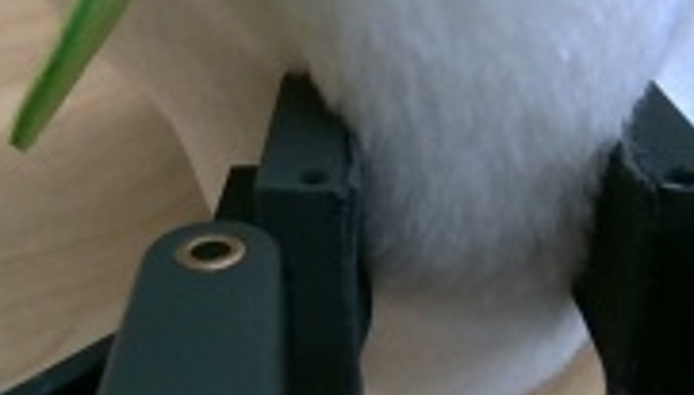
Q1. distance from camera to pixel (x=680, y=232) (m)?
A1. around 0.078 meters

Q2. distance from camera to pixel (x=462, y=373) (m)?
A2. around 0.117 meters

Q3. distance from camera to pixel (x=136, y=139) (m)?
A3. around 0.217 meters

Q4. distance from camera to pixel (x=9, y=266) (m)?
A4. around 0.181 meters

